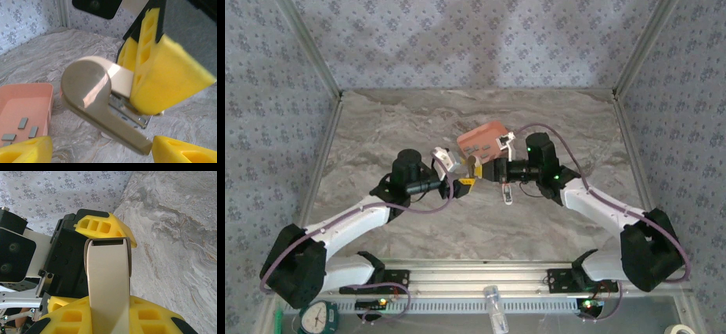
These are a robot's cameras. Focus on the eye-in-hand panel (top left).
Estimate how far the stapler near column 91, row 93 sits to the left or right of the gripper tips. In inches, please. Answer in JSON. Positive means right.
Answer:
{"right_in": -0.2}
how far from the staples near column 22, row 123 are the gripper tips right now
In inches, please. Answer in JSON.
Answer:
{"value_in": 11.1}
What is the remaining forward travel for the fingers to reach the salmon-pink tray near column 26, row 89 in inches? Answer in JSON.
Answer:
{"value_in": 9.9}
For alignment with the salmon-pink tray near column 26, row 89, what lateral step should the arm take in inches? Answer in JSON. Use signs: + is right.
Answer:
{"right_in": -7.4}
Camera-to-stapler near column 91, row 93 range in inches? Answer in JSON.
Answer:
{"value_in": 2.8}
